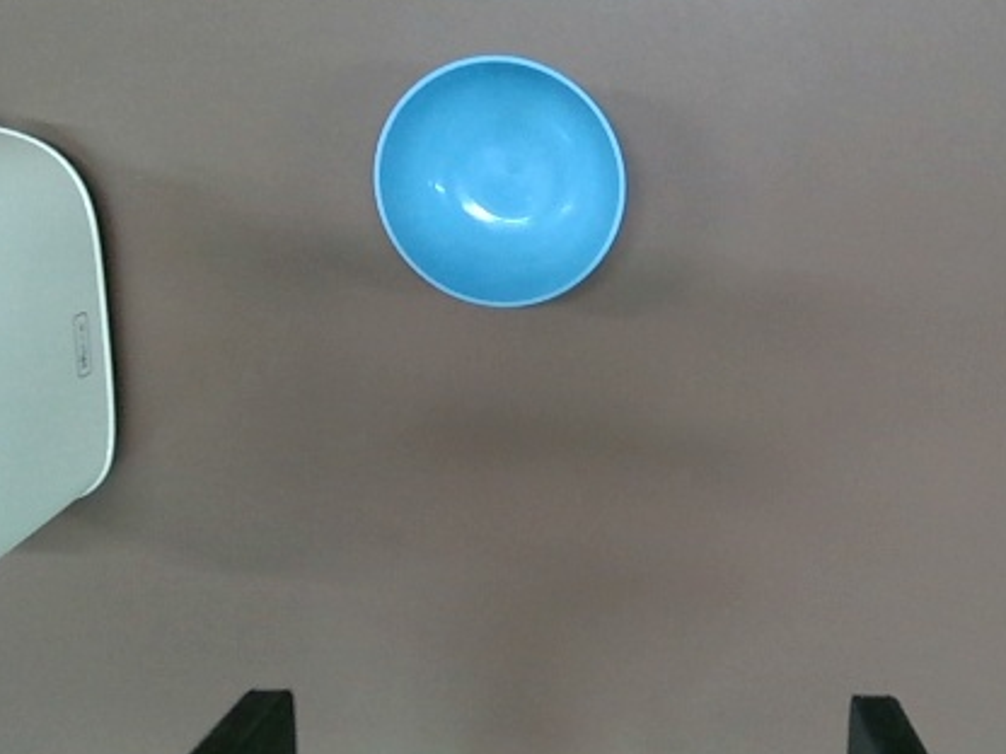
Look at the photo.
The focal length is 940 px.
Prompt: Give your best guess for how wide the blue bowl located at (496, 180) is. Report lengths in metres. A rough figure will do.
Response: 0.13

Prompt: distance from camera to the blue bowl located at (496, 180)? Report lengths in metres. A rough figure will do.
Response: 0.55

